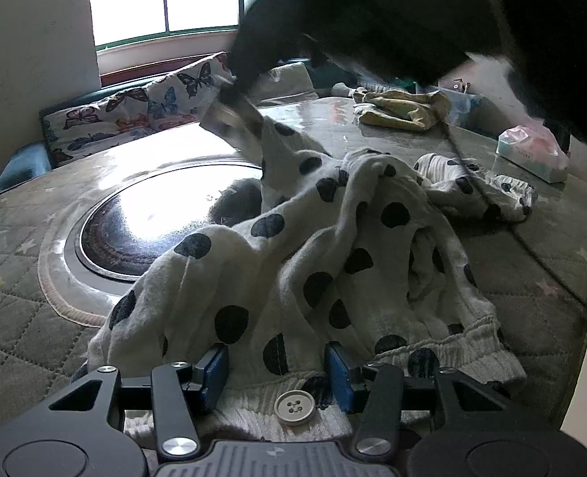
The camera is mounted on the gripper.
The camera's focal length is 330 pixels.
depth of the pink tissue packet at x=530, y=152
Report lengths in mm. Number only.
406
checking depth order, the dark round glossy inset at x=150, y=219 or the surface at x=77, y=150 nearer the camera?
dark round glossy inset at x=150, y=219
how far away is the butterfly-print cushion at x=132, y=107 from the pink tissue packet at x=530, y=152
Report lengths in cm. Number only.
176.6
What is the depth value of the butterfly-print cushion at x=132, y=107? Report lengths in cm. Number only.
154.4
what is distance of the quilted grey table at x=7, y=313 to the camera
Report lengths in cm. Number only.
18.0
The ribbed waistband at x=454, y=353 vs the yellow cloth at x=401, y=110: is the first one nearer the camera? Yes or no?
Yes.
